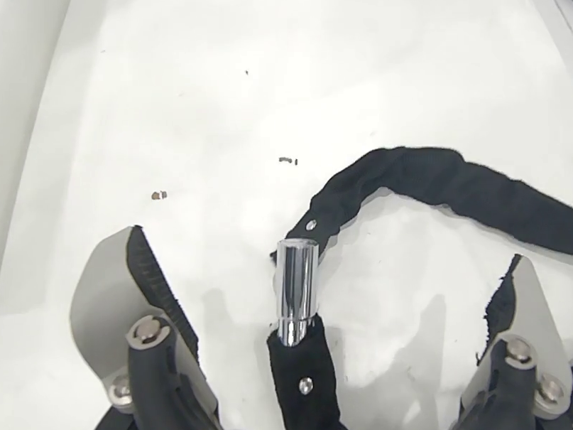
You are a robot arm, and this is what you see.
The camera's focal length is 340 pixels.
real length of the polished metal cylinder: 1.9 inches
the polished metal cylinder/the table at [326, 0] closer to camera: the polished metal cylinder
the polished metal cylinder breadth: 0.7 inches
